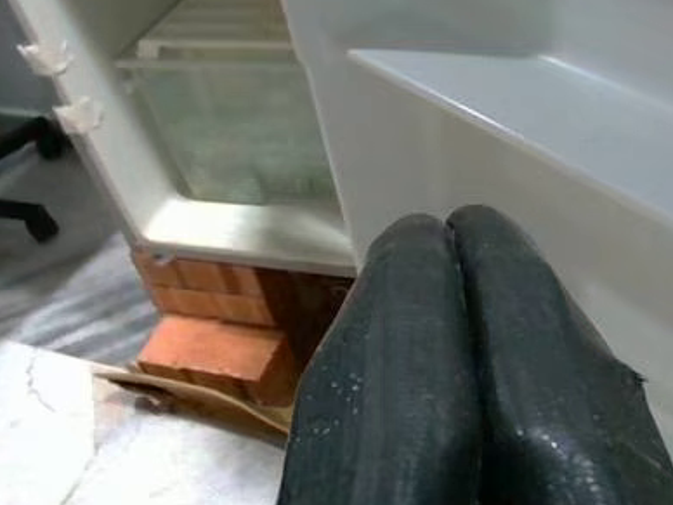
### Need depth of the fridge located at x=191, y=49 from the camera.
81.3 cm

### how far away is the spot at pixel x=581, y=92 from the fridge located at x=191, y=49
56.2 cm

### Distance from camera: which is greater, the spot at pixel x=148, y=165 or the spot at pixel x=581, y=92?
the spot at pixel x=148, y=165

